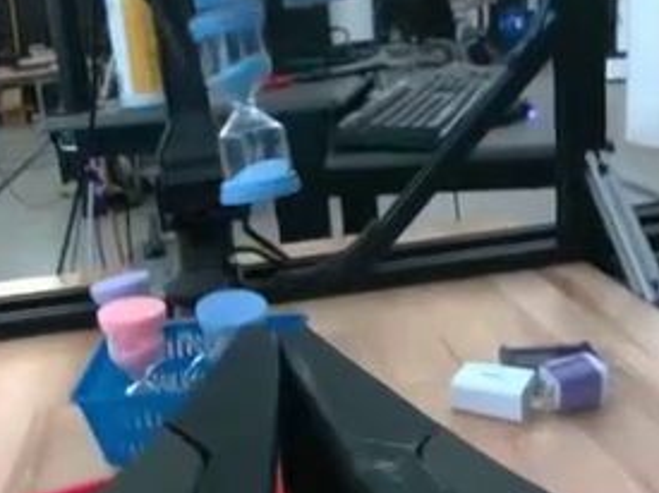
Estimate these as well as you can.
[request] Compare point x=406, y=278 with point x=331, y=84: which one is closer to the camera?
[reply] Point x=406, y=278.
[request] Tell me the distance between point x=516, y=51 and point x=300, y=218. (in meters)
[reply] About 0.422 meters.
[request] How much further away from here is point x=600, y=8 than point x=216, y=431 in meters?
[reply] About 0.657 meters.
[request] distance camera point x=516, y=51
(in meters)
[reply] About 0.738 meters.
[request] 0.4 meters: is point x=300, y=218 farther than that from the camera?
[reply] Yes.
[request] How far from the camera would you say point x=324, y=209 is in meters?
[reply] About 1.072 meters.
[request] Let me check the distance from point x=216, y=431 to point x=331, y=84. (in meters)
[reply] About 1.138 meters.
